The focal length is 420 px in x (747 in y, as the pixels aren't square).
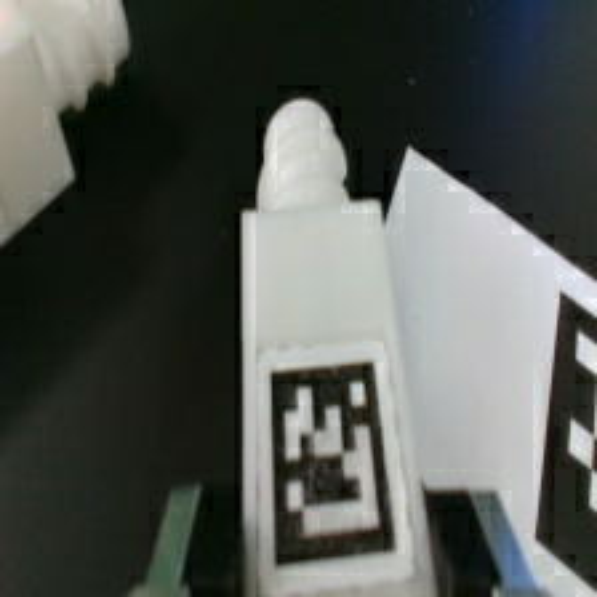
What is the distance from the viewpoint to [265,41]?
0.508 feet

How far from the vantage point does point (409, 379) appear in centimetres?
11.4

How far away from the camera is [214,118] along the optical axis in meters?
0.140

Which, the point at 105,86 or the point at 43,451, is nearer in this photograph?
the point at 43,451

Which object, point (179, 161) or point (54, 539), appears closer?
point (54, 539)

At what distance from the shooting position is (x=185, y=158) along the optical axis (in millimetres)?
133

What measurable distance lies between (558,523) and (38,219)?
14.6 cm

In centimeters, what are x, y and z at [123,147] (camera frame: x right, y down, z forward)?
(-5.6, -2.6, 13.2)

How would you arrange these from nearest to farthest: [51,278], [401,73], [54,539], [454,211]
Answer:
[54,539]
[51,278]
[454,211]
[401,73]

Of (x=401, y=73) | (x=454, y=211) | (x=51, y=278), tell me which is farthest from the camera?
(x=401, y=73)

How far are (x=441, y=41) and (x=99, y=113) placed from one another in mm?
124

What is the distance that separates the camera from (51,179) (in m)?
0.121

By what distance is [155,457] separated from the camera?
10.1 cm

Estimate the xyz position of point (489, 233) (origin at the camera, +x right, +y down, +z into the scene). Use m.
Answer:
(0.059, -0.011, 0.134)

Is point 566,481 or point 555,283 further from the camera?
point 555,283

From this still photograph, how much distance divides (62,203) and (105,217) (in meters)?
0.013

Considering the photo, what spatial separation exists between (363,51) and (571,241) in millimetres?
79

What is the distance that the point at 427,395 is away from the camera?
0.113 m

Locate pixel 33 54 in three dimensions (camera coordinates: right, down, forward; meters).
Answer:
(-0.067, -0.033, 0.104)

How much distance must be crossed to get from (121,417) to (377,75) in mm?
107

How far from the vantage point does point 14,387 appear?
0.341ft

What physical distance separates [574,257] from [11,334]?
16.3 cm

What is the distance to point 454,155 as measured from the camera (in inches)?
5.66
